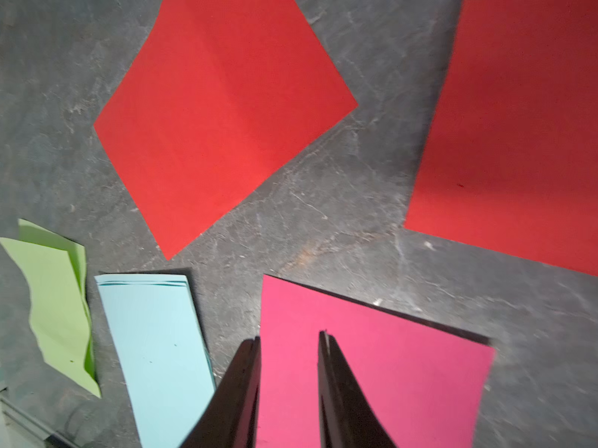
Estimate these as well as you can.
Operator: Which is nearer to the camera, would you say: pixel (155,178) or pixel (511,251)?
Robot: pixel (511,251)
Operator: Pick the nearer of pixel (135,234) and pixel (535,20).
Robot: pixel (535,20)
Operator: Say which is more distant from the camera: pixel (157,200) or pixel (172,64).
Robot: pixel (157,200)
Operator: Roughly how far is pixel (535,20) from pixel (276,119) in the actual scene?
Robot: 13.6 centimetres
